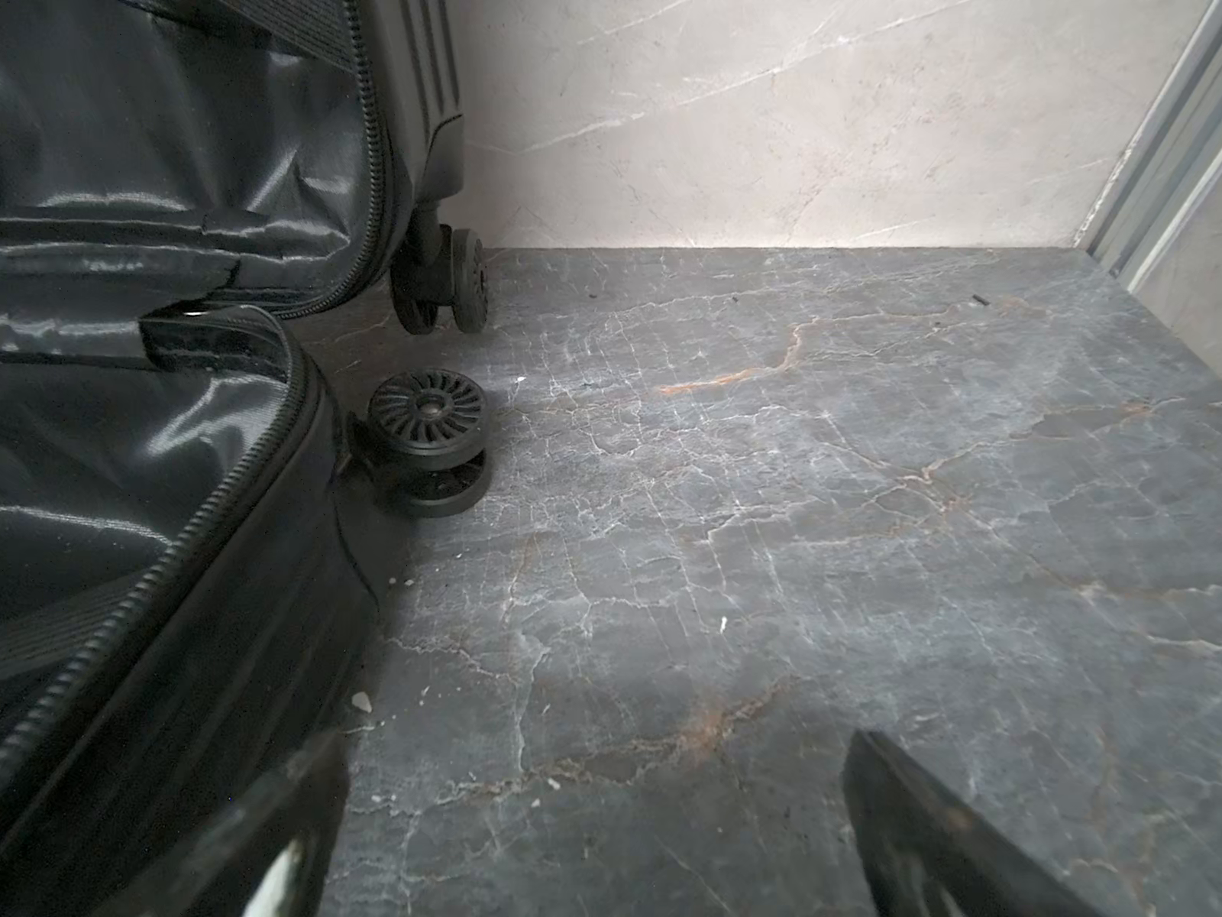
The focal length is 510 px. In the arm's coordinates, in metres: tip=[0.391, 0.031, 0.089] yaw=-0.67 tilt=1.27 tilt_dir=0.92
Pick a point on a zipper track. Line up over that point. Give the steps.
Zipper track: pixel (16, 746)
Going straight down, the gripper lands at: (622, 856)
Offset right in the image ≈ -0.090 m
Offset up in the image ≈ -0.007 m (measured in the arm's xy plane; from this camera angle, the point appears above the landing spot)
Image right, in the arm's axes = (cos(yaw), sin(yaw)) = (cos(-0.67), sin(-0.67)) = (0.784, -0.621)
Image up, in the arm's axes = (-sin(yaw), cos(yaw)) = (0.621, 0.784)
Move = offset right · image right + offset up · image up = -0.090 · (0.784, -0.621) + (-0.007) · (0.621, 0.784) = (-0.075, 0.050) m
Target = tip + move = (0.391, 0.031) + (-0.075, 0.050) = (0.316, 0.081) m
Distance to move = √((-0.075)² + 0.050²) = 0.090 m
Lined up to begin with (within 0.02 m)? 0.090 ≥ 0.02, so no
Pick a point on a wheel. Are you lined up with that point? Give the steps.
Wheel: pixel (428, 406)
Going straight down, the gripper lands at: (622, 856)
Offset right in the image ≈ -0.082 m
Offset up in the image ≈ 0.144 m
Image right, in the arm's axes = (cos(yaw), sin(yaw)) = (cos(-0.67), sin(-0.67)) = (0.784, -0.621)
Image up, in the arm's axes = (-sin(yaw), cos(yaw)) = (0.621, 0.784)
Move = offset right · image right + offset up · image up = -0.082 · (0.784, -0.621) + 0.144 · (0.621, 0.784) = (0.025, 0.164) m
Target = tip + move = (0.391, 0.031) + (0.025, 0.164) = (0.416, 0.195) m
Distance to move = √(0.025² + 0.164²) = 0.166 m
Lined up (within 0.02 m)? 0.166 ≥ 0.02, so no
